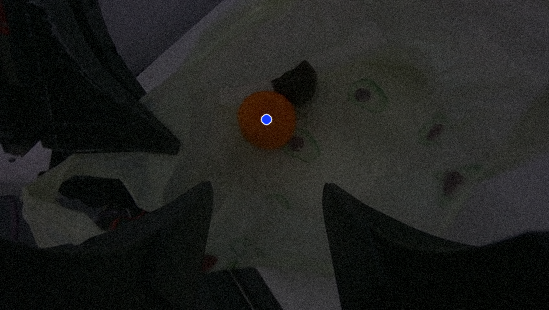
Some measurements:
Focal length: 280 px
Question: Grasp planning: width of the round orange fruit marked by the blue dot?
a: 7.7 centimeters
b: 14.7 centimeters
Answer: a: 7.7 centimeters

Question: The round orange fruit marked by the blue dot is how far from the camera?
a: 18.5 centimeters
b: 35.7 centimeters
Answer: b: 35.7 centimeters

